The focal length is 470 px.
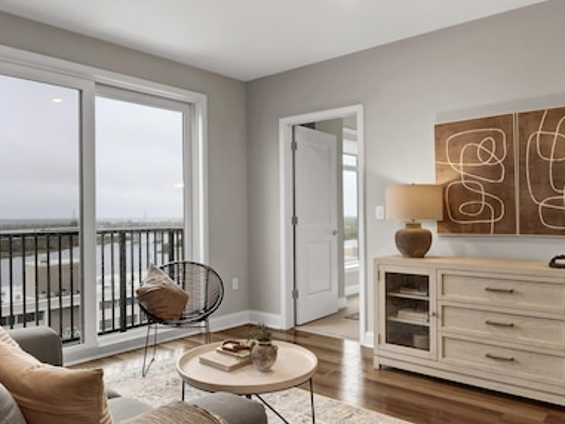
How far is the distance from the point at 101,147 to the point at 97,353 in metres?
1.71

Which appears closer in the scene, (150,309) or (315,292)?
(150,309)

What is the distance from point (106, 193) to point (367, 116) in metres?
2.35

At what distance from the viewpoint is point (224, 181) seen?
4833mm

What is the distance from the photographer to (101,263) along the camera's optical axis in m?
4.10

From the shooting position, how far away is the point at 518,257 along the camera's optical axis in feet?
11.1

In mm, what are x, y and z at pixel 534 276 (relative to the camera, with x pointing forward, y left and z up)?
(2901, -1527, -394)

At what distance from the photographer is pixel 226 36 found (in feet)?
12.5

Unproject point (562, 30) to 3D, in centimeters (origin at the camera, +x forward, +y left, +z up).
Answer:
(324, -187, 121)

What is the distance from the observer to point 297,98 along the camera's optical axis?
15.4 ft

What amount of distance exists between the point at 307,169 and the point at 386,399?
269 centimetres

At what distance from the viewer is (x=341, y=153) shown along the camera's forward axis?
5.81 meters

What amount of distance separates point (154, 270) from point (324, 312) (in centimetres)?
233

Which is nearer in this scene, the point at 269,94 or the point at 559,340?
the point at 559,340

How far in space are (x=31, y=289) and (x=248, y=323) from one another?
2166 mm

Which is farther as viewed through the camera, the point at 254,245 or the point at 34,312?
the point at 254,245

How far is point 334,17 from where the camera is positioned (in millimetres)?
3476

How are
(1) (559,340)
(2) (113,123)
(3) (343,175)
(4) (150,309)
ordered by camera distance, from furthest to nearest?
(3) (343,175) → (2) (113,123) → (4) (150,309) → (1) (559,340)

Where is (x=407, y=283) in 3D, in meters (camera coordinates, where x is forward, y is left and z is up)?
(3.45, -0.90, -0.53)

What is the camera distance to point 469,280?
10.3 ft

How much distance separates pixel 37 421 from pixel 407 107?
11.5 feet

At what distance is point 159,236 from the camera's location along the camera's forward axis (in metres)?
4.49

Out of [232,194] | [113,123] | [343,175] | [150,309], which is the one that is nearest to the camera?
[150,309]
